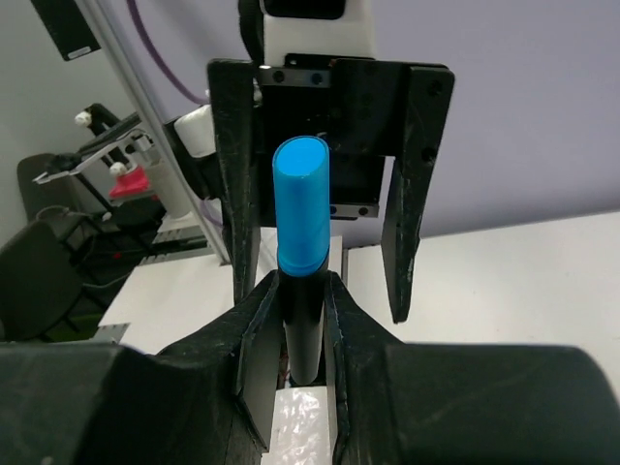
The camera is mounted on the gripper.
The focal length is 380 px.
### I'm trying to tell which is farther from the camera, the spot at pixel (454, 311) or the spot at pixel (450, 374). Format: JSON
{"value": "spot at pixel (454, 311)"}

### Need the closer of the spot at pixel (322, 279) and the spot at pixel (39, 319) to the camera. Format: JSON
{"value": "spot at pixel (322, 279)"}

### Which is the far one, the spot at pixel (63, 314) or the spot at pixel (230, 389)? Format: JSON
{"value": "spot at pixel (63, 314)"}

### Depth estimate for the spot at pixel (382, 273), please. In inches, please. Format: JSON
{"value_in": 32.1}

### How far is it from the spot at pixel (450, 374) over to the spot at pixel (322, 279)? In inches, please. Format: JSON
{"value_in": 3.6}

